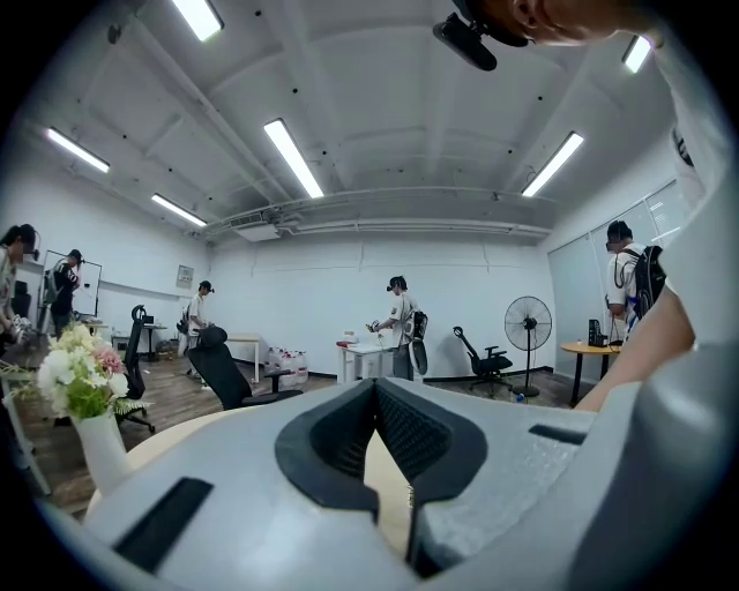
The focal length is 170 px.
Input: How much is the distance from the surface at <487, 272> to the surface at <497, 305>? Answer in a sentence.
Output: The 3D distance between the surface at <487, 272> and the surface at <497, 305> comes to 68 cm.
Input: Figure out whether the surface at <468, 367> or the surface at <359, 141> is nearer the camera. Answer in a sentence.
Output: Of the surface at <359, 141> and the surface at <468, 367>, nearest the camera position is the surface at <359, 141>.
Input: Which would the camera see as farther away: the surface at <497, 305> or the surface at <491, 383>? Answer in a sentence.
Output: Comparing how far the surface at <497, 305> and the surface at <491, 383> are from the camera, the farther is the surface at <497, 305>.
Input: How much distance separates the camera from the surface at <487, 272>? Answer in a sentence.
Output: Along the camera's viewing axis, the surface at <487, 272> is 316 cm out.
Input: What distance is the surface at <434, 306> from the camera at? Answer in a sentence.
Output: The camera sees the surface at <434, 306> at a depth of 318 cm.
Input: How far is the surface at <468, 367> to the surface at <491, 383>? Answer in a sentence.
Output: The surface at <468, 367> and the surface at <491, 383> are 52 cm apart.
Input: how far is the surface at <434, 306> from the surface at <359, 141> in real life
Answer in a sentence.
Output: The estimated distance from the surface at <434, 306> to the surface at <359, 141> is 317 cm.
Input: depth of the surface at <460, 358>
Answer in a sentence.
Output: The estimated depth of the surface at <460, 358> from the camera is 296 cm.
